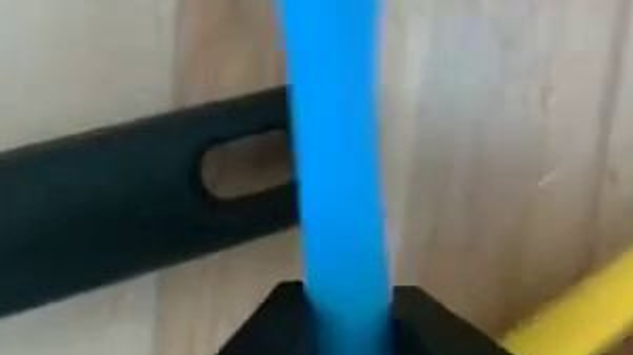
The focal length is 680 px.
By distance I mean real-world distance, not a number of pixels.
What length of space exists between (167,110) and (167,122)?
0.013 meters

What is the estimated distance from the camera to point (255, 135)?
114 mm

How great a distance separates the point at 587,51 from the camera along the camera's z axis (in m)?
0.121

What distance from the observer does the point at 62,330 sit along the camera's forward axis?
4.93 inches

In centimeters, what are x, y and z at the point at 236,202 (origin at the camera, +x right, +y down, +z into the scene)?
(-1.3, 0.4, 11.1)

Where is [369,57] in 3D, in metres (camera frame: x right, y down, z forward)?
(0.007, -0.017, 0.097)

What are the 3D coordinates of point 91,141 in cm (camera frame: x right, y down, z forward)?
(-3.5, -0.6, 10.7)

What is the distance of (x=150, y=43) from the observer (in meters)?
0.119

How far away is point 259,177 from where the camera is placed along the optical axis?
0.385 feet

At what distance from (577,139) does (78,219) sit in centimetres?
8.6

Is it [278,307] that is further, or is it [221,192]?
[221,192]

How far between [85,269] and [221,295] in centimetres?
2.7

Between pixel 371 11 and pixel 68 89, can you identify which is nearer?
pixel 371 11

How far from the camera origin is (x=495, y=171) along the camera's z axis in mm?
123

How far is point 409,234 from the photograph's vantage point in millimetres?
124

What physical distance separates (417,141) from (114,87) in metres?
0.054

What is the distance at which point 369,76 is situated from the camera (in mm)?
97

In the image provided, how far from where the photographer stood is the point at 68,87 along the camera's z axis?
0.393ft

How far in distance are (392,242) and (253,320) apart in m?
0.041

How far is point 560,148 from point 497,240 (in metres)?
0.020
